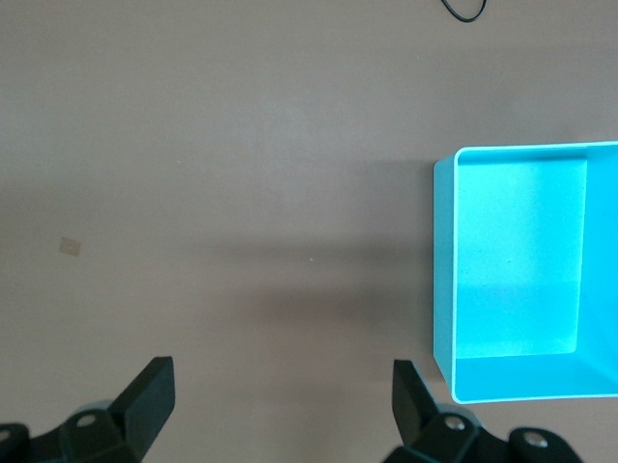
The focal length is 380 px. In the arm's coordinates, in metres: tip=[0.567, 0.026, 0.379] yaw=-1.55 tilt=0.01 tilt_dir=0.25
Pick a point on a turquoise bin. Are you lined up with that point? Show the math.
Turquoise bin: pixel (441, 271)
Going straight down, the gripper lands at: (302, 247)
Offset right in the picture ≈ 0.188 m
Offset up in the picture ≈ -0.030 m
Picture right, in the arm's axes = (cos(yaw), sin(yaw)) = (cos(-1.55), sin(-1.55)) = (0.021, -1.000)
Picture up, in the arm's axes = (-sin(yaw), cos(yaw)) = (1.000, 0.021)
Move = offset right × picture right + offset up × picture up = 0.188 × (0.021, -1.000) + (-0.030) × (1.000, 0.021) = (-0.026, -0.189) m
Target = tip + move = (0.567, 0.026) + (-0.026, -0.189) = (0.541, -0.163) m
Length of the move = √((-0.026)² + (-0.189)²) = 0.191 m
Lined up (within 0.02 m)? 0.191 ≥ 0.02, so no
